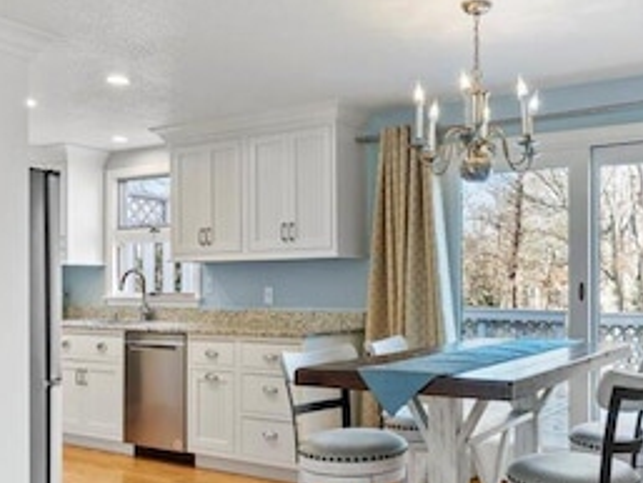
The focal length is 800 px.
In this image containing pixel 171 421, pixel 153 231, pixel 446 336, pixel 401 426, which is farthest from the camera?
pixel 153 231

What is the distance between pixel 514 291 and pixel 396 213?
2.88ft

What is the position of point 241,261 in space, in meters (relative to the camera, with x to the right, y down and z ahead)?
(-0.55, 0.15, 5.86)

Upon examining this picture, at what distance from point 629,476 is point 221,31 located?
2564 millimetres

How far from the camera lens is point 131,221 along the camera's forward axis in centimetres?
712

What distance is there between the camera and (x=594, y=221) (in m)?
4.39

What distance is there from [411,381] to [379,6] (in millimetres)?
1633

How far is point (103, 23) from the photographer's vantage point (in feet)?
12.1

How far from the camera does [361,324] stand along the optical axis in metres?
5.34

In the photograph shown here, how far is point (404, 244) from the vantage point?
4934 mm

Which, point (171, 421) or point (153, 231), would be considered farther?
point (153, 231)

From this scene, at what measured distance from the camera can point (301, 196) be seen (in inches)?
208

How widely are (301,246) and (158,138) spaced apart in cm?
182

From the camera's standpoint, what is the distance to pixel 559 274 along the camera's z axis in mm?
4520

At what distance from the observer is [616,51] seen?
377 cm

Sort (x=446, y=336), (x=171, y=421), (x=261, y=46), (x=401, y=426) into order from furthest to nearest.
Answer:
(x=171, y=421) > (x=446, y=336) > (x=261, y=46) > (x=401, y=426)

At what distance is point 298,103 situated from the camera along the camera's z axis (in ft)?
16.9

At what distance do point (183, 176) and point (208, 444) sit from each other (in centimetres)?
192

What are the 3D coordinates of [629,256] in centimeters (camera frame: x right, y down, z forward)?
(173, 8, 429)

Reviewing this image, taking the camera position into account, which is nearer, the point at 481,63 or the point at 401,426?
the point at 401,426

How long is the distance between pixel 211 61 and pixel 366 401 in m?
2.25

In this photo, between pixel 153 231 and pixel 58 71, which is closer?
pixel 58 71

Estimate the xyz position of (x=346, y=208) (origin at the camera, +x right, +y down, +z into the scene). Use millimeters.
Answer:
(182, -204, 5192)
